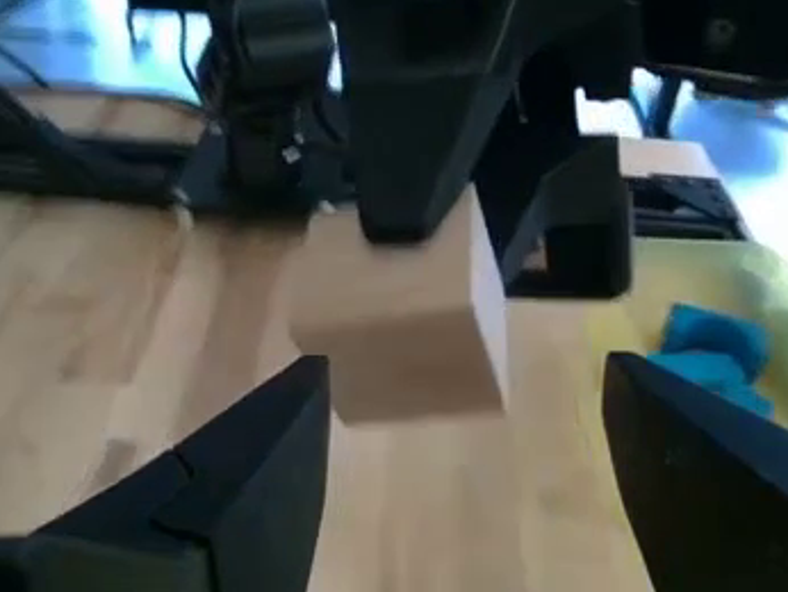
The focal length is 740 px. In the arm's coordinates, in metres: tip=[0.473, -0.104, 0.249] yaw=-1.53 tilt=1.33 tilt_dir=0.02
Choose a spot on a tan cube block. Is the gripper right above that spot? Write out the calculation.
Tan cube block: pixel (399, 308)
Where the gripper would land: below the image
Error right in the image ≈ -0.011 m
Error up in the image ≈ 0.013 m
Image right, in the arm's axes = (cos(yaw), sin(yaw)) = (cos(-1.53), sin(-1.53)) = (0.041, -0.999)
Image up, in the arm's axes = (-sin(yaw), cos(yaw)) = (0.999, 0.041)
Move = error right · image right + error up · image up = -0.011 · (0.041, -0.999) + 0.013 · (0.999, 0.041) = (0.013, 0.012) m
New position = tip + move = (0.473, -0.104) + (0.013, 0.012) = (0.486, -0.092) m
Distance to move = √(0.013² + 0.012²) = 0.018 m
Lined up (within 0.02 m)? 0.018 < 0.02, so yes
